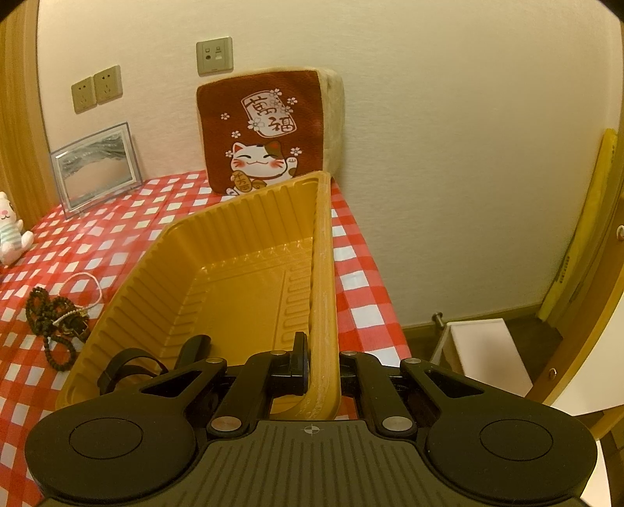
Looking at pixel 471,336 and pixel 411,263, the camera sits closer to pixel 471,336.
The depth gap between pixel 94,333 and the farther pixel 430,263 is 766mm.
The estimated depth of pixel 414,165 from the camera is 727mm.
The depth of pixel 166,44 is 462mm.
